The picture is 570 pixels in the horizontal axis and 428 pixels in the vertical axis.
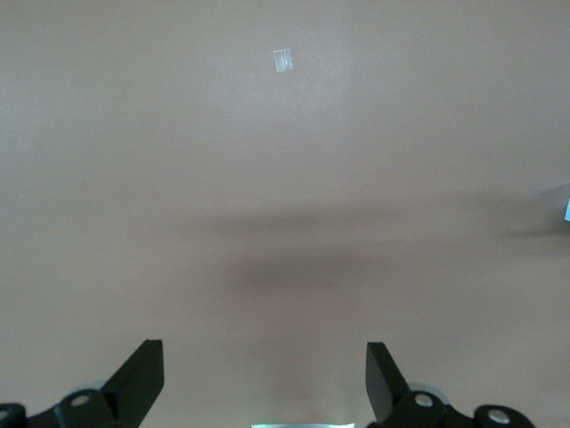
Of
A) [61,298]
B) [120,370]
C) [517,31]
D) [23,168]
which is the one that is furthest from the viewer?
[61,298]

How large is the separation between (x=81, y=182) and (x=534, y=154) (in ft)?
2.273

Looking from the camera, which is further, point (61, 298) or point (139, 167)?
point (61, 298)

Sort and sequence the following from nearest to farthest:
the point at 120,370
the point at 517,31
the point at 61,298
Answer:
the point at 120,370
the point at 517,31
the point at 61,298

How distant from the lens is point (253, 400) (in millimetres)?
637

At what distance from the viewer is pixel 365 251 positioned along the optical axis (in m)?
0.554

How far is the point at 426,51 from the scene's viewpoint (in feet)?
1.559

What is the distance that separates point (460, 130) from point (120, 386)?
527mm

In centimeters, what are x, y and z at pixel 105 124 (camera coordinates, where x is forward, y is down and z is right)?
(51.6, -14.1, -27.5)

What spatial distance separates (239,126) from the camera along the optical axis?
511mm

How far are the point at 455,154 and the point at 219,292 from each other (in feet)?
1.412

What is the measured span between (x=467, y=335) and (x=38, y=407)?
2.632 ft

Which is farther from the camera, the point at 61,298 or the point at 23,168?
the point at 61,298

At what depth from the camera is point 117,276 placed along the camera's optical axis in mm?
580

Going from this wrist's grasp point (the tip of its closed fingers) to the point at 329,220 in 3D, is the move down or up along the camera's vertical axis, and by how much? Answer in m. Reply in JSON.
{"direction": "up", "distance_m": 0.058}

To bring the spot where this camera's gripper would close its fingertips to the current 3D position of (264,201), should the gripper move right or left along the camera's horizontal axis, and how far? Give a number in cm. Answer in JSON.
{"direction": "left", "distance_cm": 2.7}

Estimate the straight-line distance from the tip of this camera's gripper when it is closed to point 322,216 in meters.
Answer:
0.388

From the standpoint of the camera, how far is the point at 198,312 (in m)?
0.592

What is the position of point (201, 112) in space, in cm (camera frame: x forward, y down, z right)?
(50.8, -15.5, -12.7)

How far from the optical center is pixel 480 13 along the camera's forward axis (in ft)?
1.513

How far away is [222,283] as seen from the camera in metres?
0.576

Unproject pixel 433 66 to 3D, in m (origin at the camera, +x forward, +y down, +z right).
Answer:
(0.480, -0.212, 0.204)

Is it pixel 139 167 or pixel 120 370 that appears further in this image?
pixel 139 167

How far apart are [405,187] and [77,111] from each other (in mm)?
508

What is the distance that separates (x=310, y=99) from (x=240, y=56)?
11.5cm

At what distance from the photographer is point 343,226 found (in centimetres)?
54.4

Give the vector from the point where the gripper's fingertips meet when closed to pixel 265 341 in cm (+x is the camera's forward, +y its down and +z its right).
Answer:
(43.8, 15.3, -2.8)
